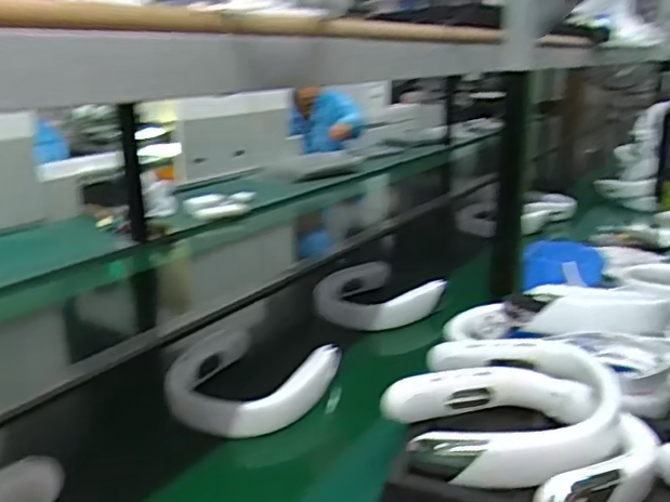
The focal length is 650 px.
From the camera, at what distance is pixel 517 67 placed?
103.1 cm

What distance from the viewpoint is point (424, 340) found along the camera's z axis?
1.081m

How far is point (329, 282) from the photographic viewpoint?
1.167m

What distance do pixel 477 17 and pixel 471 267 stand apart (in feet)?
1.458

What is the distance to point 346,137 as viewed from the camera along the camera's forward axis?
288.0 centimetres

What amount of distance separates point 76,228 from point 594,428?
1419mm

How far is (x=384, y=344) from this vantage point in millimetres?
1104

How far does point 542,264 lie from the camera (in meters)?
1.292

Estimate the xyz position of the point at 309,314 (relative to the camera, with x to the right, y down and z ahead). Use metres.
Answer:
(-0.048, 0.117, 1.192)

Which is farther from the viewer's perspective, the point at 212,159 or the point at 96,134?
the point at 96,134

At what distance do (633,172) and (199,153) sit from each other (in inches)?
53.62

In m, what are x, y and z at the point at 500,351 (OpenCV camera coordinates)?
(0.194, 0.117, 0.767)

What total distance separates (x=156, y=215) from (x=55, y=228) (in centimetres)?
26.8

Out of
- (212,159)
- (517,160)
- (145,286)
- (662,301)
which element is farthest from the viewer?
(212,159)

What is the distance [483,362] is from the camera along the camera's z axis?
76.5 cm

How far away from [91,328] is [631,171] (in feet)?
5.827

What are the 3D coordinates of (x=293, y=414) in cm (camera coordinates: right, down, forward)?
(-5.2, 20.7, 81.2)

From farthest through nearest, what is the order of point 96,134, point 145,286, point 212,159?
point 96,134 > point 212,159 > point 145,286

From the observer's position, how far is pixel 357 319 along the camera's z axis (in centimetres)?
109.7

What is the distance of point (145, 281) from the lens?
1591mm

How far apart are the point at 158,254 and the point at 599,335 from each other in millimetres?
1224

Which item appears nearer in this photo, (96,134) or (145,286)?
(145,286)

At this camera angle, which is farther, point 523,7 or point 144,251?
point 144,251
